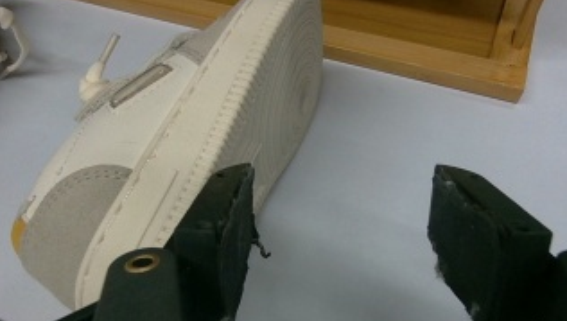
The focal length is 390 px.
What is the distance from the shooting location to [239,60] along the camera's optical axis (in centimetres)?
13.0

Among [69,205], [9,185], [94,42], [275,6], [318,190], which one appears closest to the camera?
[69,205]

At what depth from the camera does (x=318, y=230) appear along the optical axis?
16.5 centimetres

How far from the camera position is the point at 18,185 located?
0.654 feet

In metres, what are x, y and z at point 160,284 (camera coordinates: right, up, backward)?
(-0.019, -0.020, -0.062)

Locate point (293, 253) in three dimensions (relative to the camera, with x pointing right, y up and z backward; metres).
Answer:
(0.004, -0.038, -0.160)

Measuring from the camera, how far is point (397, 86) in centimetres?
21.5

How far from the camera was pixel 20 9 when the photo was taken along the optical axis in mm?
308

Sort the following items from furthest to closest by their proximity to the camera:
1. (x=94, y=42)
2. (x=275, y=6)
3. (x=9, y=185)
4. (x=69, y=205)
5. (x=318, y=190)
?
(x=94, y=42), (x=9, y=185), (x=318, y=190), (x=275, y=6), (x=69, y=205)

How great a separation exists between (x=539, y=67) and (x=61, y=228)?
24.3 centimetres

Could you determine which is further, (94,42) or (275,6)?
(94,42)

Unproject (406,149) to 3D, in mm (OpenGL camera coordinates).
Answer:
(60, 5, -187)

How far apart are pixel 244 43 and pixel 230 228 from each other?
0.255 ft

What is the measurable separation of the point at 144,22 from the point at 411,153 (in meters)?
0.209

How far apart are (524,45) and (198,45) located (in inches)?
7.16

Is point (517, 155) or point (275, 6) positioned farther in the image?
point (517, 155)

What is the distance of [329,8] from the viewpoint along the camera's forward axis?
0.865 feet

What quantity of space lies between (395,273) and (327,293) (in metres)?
0.028

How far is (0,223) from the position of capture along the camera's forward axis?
0.186m

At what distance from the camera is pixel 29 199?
4.83 inches

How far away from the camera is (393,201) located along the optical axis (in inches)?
6.68

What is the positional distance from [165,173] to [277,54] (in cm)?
5.9

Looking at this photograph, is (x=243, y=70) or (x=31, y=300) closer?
(x=243, y=70)
